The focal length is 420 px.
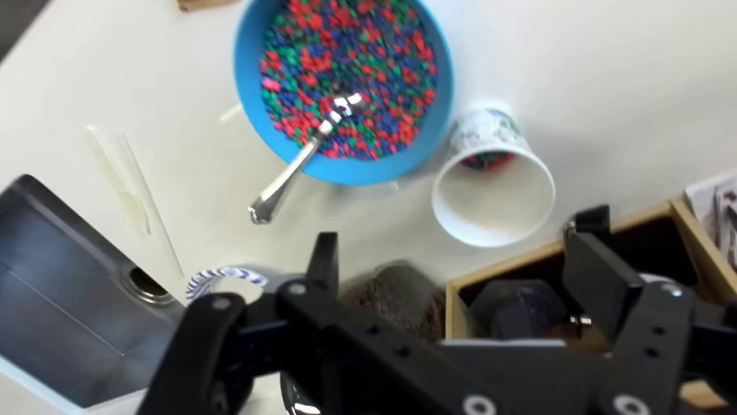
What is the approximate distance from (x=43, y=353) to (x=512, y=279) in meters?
1.127

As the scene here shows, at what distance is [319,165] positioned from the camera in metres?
0.396

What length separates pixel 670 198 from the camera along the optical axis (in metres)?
0.418

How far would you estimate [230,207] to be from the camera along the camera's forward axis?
0.520 m

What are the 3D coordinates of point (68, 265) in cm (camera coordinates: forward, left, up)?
(101.9, 73.2, -13.5)

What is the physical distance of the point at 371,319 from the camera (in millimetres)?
95

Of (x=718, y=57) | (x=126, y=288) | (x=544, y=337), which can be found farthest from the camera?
(x=126, y=288)

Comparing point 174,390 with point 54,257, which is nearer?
point 174,390

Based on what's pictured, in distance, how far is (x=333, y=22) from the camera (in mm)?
336

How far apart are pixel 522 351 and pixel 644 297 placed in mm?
43

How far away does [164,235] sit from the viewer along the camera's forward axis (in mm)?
568

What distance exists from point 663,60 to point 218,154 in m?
0.438

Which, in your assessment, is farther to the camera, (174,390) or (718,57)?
(718,57)

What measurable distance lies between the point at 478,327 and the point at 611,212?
196 millimetres

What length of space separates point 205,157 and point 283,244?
0.142 metres

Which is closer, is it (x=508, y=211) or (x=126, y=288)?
(x=508, y=211)

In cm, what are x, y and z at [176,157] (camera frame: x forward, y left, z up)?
(49.0, 22.7, 6.0)

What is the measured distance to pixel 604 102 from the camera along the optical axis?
0.375 metres

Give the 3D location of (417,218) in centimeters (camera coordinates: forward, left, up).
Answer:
(48.3, -5.2, -1.1)

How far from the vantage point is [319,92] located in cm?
37.7

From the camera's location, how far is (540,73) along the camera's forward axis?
1.211 ft

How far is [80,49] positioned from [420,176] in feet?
1.223

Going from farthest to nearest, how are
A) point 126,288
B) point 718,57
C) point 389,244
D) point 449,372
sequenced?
point 126,288 → point 389,244 → point 718,57 → point 449,372
